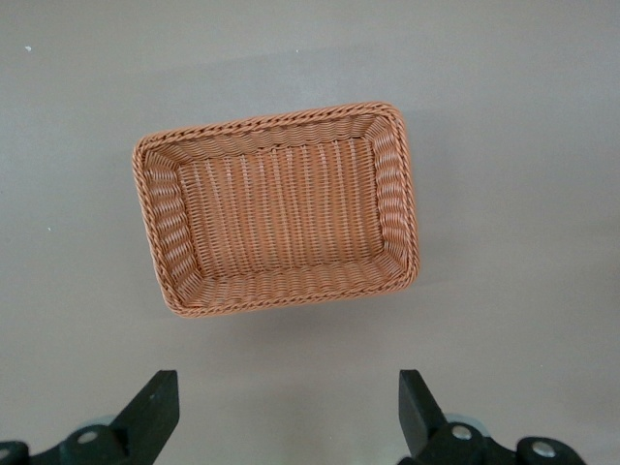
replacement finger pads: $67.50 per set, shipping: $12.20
The point at (20,432) or the point at (247,137): which one is farther away from the camera? Use a full sentence.
Answer:
As for the point at (20,432) and the point at (247,137), the farther away is the point at (20,432).
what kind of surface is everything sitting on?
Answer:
It's a plain, smooth grey surface.
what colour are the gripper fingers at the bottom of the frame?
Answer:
The gripper fingers are black.
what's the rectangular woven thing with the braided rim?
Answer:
an empty wicker-style basket
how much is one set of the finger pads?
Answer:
$67.50 per set
For the point at (194,441) and the brown basket at (143,195), whose distance to the camera is larger? Use a full sentence.
Answer:
Between the point at (194,441) and the brown basket at (143,195), the greater distance from the camera belongs to the point at (194,441).
Give me the range from the camera to the point at (195,112). Use a full sentence.
Answer:
From the viewpoint of this photo, the point at (195,112) is 20.0 inches away.
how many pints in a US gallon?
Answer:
There are 8 US pints in a US gallon.
